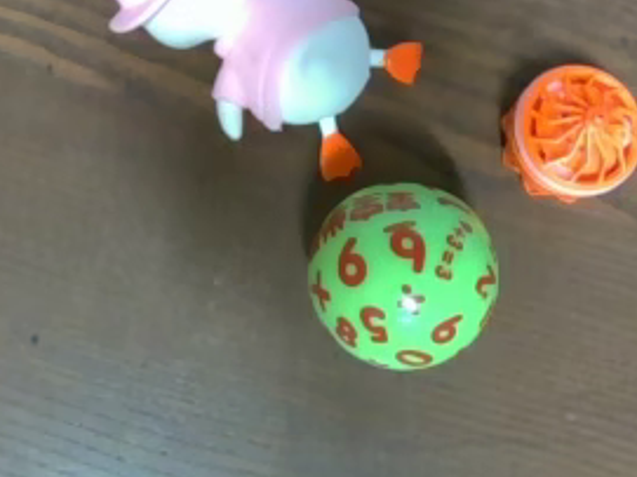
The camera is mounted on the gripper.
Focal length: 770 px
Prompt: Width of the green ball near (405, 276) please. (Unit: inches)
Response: Around 2.4 inches, I'd say.

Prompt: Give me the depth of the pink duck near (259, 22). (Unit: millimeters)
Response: 278 millimeters, roughly.

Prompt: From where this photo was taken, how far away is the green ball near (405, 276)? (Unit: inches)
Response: That's 9.5 inches.

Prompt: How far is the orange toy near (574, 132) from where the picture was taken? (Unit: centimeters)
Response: Looks like 29.5 centimeters.

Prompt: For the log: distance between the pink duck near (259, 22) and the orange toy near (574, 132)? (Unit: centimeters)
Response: Roughly 12.8 centimeters in a straight line.

